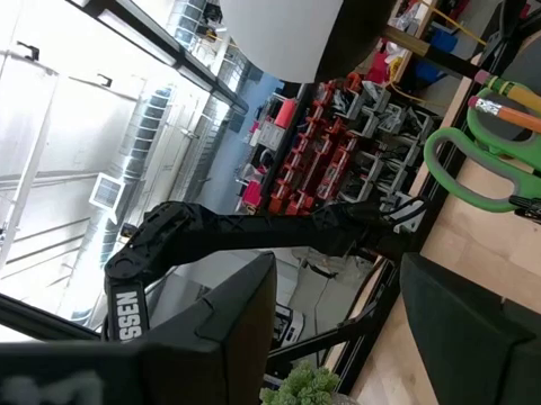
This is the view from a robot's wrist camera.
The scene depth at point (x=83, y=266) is 4.3 m.
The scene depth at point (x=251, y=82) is 4.9 m.
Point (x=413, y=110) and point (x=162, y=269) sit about 1.9 m from each other.
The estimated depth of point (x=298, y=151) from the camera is 2.2 m.
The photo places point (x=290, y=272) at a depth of 5.7 m.
